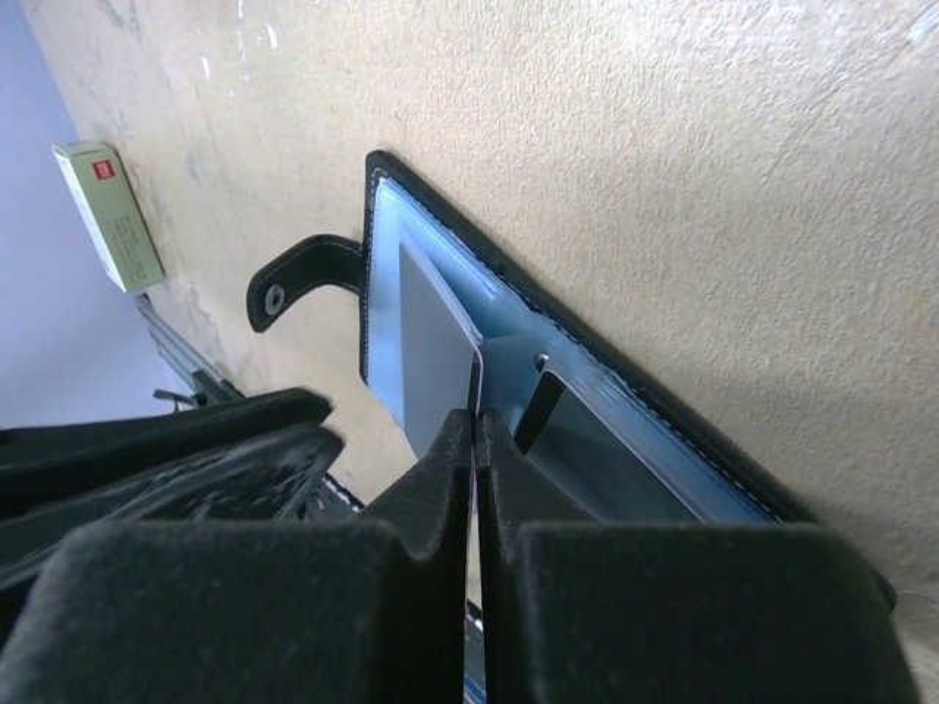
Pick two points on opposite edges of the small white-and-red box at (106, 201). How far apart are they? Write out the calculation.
Physical span ≈ 11.7 cm
Endpoints: (81, 143), (145, 287)
Span in pixels = √((145 − 81)² + (287 − 143)²) = 158 px
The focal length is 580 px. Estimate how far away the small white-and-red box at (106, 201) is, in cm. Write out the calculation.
Depth = focal length × physical span / span in pixels = 580 × 11.7 / 158 = 42.9 cm
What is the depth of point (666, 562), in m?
0.033
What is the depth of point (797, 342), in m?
0.095
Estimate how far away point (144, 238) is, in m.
0.468
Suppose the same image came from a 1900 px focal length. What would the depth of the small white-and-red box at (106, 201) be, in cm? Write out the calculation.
Depth = focal length × physical span / span in pixels = 1900 × 11.7 / 158 = 140.7 cm
